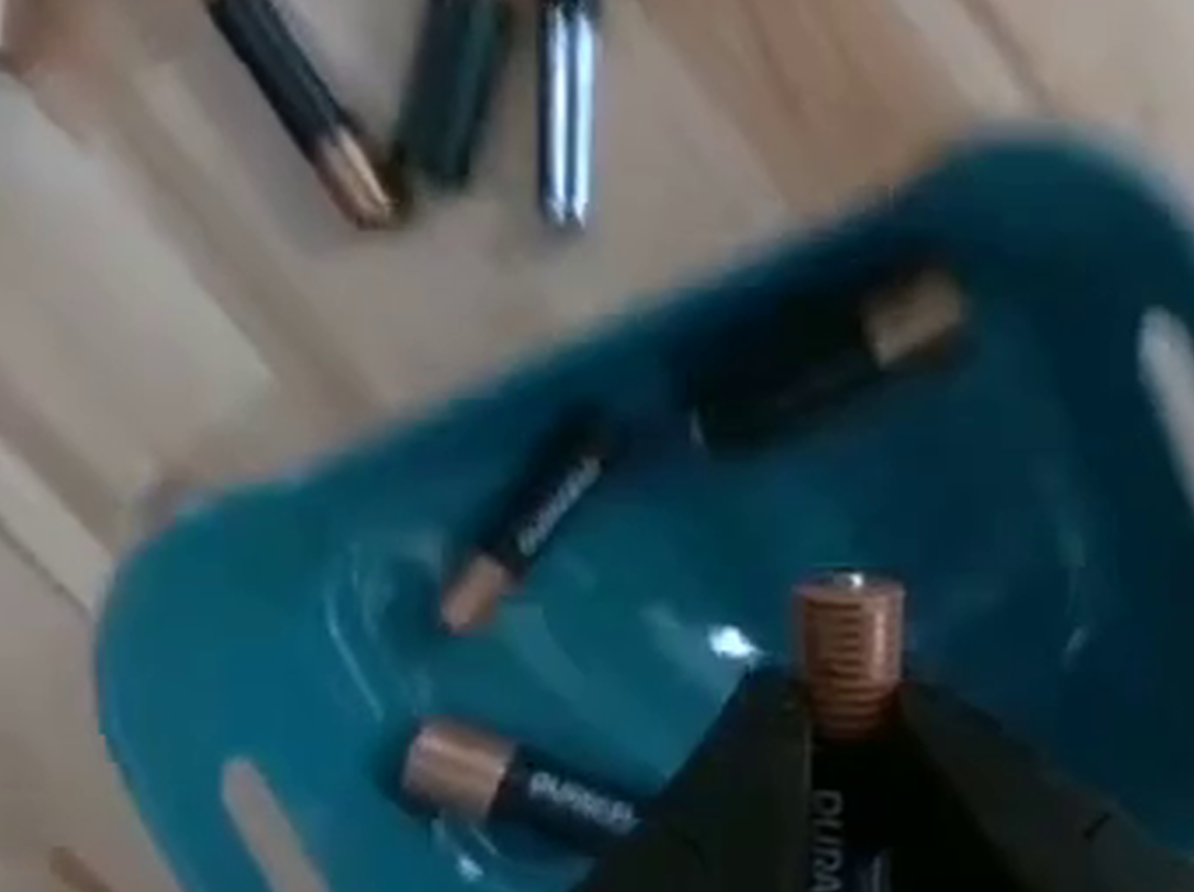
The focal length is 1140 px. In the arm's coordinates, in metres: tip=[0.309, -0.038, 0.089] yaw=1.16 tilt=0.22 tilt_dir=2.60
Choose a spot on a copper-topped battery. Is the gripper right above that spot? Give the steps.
Copper-topped battery: at (842, 708)
Spot straight below the gripper: (785, 557)
Gap right in the image ≈ -0.002 m
Gap up in the image ≈ 0.005 m, after correcting for the viewing angle (in raw pixels, the point is below the landing spot)
Image right, in the arm's axes = (cos(yaw), sin(yaw)) = (cos(1.16), sin(1.16)) = (0.399, 0.917)
Image up, in the arm's axes = (-sin(yaw), cos(yaw)) = (-0.917, 0.399)
Move = gap right * image right + gap up * image up = -0.002 * (0.399, 0.917) + 0.005 * (-0.917, 0.399) = (-0.005, 0.000) m
Goal = tip + move = (0.309, -0.038) + (-0.005, 0.000) = (0.304, -0.038) m
Distance to move = sqrt((-0.005)^2 + 0.000^2) = 0.005 m
Lined up (within 0.02 m)? 0.005 < 0.02, so yes
